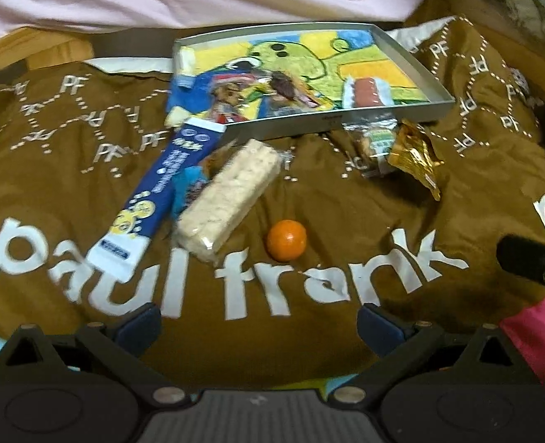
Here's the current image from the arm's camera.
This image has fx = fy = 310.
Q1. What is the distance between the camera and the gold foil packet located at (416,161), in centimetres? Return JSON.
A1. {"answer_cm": 27}

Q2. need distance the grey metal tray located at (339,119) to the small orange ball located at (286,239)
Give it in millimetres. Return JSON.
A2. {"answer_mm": 171}

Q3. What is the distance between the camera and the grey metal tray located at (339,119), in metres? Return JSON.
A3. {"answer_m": 0.33}

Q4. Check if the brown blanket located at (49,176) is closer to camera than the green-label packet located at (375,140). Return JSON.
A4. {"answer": true}

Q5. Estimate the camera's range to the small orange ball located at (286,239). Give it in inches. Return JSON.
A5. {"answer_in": 9}

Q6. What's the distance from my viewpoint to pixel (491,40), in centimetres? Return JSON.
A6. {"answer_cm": 41}

